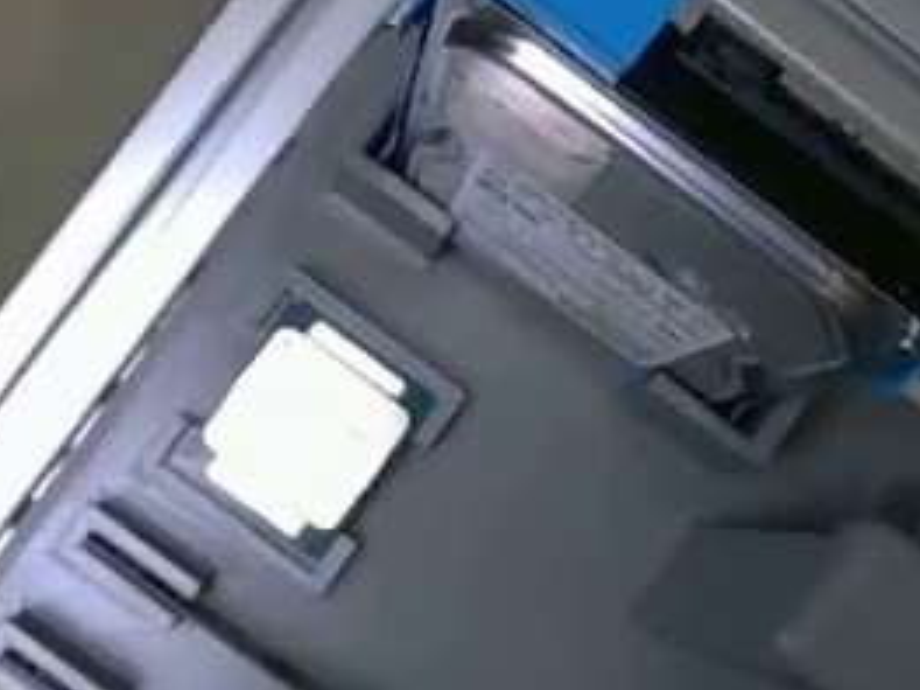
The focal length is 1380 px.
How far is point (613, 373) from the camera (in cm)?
35.9
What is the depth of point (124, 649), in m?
0.362
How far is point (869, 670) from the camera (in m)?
0.226
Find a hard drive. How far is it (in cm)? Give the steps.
Position in the image: (680, 204)
Opposite edges: (432, 21), (912, 360)
Apparent span = √((912 − 432)² + (360 − 21)²) = 588 px
Actual span ≈ 9.8 cm
Distance from the camera = focal length × actual span ÷ apparent span = 1380 × 9.8 ÷ 588 = 23.0 cm
